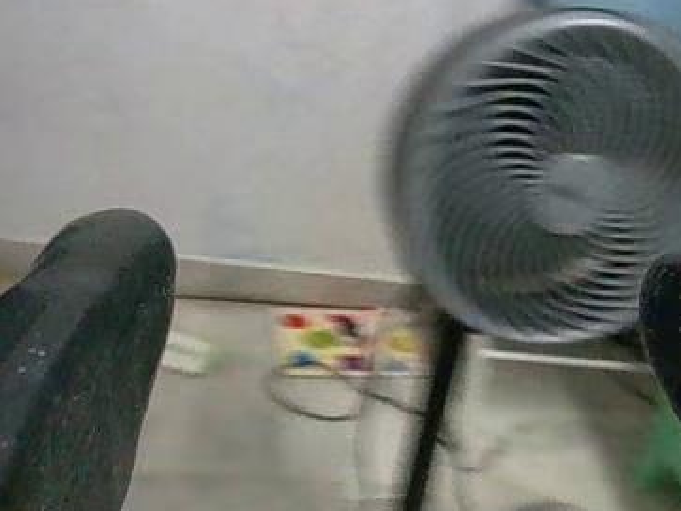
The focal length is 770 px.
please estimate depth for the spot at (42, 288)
74 millimetres.

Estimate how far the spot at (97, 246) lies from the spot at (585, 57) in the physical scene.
502 millimetres.

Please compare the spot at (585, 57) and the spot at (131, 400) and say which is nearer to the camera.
The spot at (131, 400).

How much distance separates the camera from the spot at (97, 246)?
84 millimetres.

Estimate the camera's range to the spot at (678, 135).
565 millimetres.

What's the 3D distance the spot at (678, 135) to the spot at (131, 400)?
562 millimetres.

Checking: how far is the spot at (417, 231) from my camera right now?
554 millimetres.

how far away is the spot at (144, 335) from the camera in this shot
90 millimetres.

